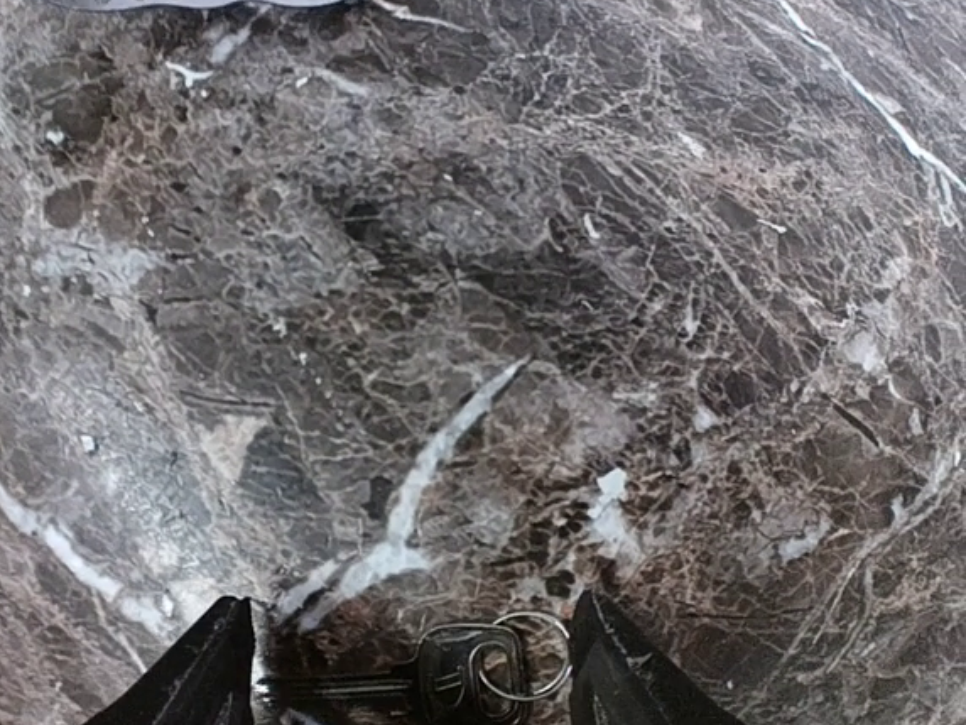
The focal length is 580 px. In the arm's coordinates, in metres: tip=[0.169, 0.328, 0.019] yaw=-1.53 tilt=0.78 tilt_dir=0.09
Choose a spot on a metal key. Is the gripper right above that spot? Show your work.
Metal key: pixel (434, 688)
Spot straight below the gripper: (414, 621)
Offset right in the image ~ 0.003 m
Offset up in the image ~ -0.014 m
Image right, in the arm's axes = (cos(yaw), sin(yaw)) = (cos(-1.53), sin(-1.53)) = (0.041, -0.999)
Image up, in the arm's axes = (-sin(yaw), cos(yaw)) = (0.999, 0.041)
Move = offset right * image right + offset up * image up = 0.003 * (0.041, -0.999) + (-0.014) * (0.999, 0.041) = (-0.014, -0.004) m
New position = tip + move = (0.169, 0.328) + (-0.014, -0.004) = (0.155, 0.324) m
Length of the move = sqrt((-0.014)**2 + (-0.004)**2) = 0.015 m
Lined up (within 0.02 m)? 0.015 < 0.02, so yes
